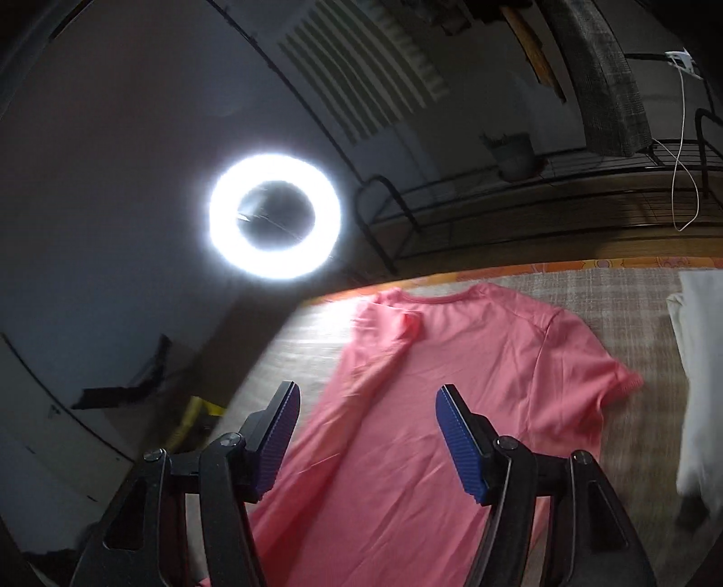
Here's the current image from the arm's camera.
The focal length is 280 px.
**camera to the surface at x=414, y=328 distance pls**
The camera is 36.3 cm from the surface at x=414, y=328.

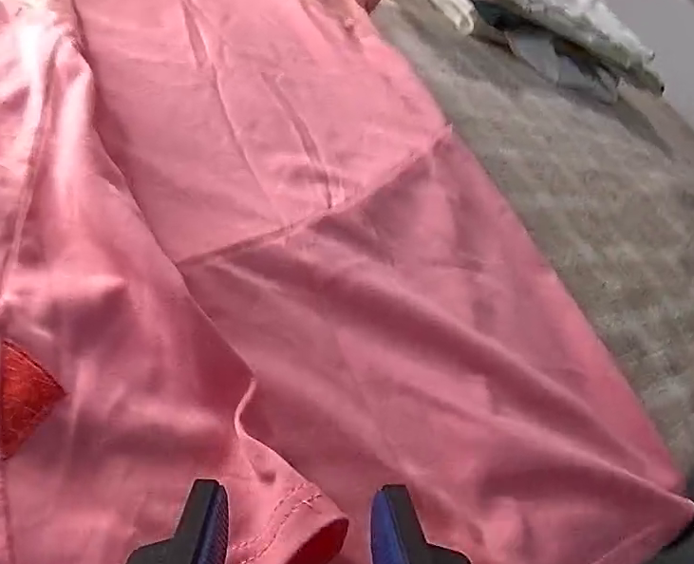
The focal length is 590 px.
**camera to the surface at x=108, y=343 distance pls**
The camera is 14.5 cm from the surface at x=108, y=343.

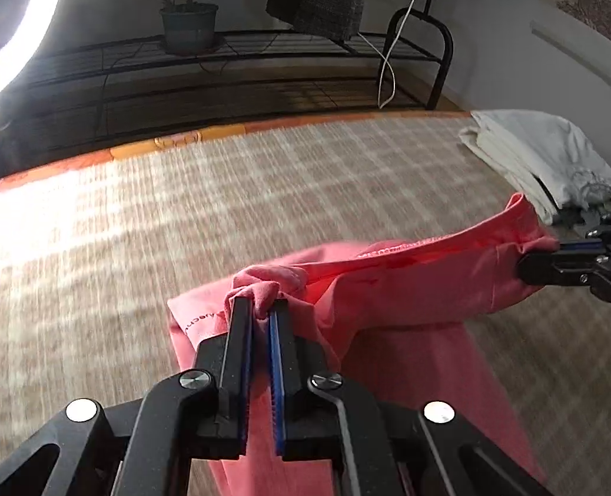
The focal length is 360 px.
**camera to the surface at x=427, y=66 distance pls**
The camera is 144.9 cm from the surface at x=427, y=66.

